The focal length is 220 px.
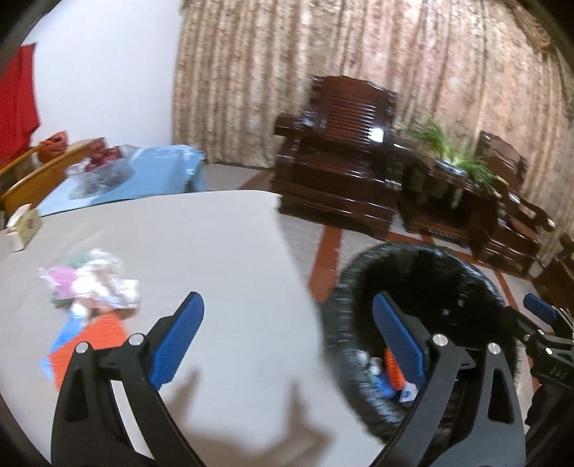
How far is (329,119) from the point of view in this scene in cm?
157.5

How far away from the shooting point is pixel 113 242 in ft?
1.023

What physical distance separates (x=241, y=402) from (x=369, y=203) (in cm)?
123.3

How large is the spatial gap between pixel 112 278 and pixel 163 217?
243mm

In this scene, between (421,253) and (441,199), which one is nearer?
(421,253)

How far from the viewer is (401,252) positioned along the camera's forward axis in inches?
13.13

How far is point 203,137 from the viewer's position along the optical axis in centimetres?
208.9

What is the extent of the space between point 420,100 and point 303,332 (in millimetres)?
2002

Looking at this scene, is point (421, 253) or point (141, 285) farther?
point (421, 253)

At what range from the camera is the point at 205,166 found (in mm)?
2146

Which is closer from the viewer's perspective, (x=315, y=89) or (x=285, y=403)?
(x=285, y=403)

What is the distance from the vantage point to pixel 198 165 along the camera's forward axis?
0.920 m

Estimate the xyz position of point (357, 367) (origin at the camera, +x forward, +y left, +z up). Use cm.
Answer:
(17.2, -6.4, -12.1)

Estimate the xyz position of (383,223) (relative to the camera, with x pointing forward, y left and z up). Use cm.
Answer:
(126.3, -57.8, 7.4)

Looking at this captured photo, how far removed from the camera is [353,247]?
1.222m

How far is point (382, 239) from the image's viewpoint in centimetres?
131.6

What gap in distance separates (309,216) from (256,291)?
1.205 meters

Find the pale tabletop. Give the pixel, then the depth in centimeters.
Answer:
(201, 252), 32.7 centimeters
